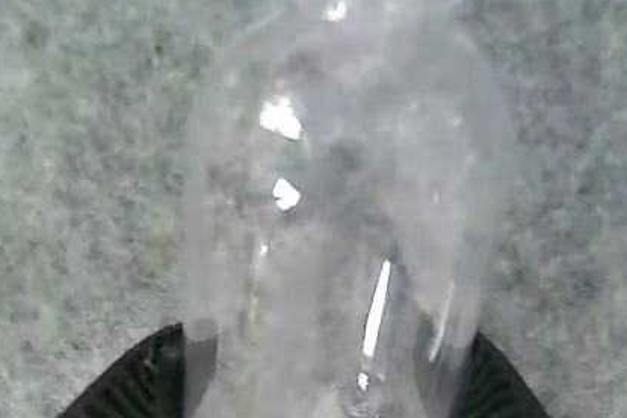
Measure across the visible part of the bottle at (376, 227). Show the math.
Real size ≈ 5.4 cm
Endpoints: (185, 227), (496, 227)
Apparent size = 496 - 185 = 311 px
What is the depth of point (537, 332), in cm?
11.9
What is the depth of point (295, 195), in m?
0.10
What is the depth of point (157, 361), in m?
0.11
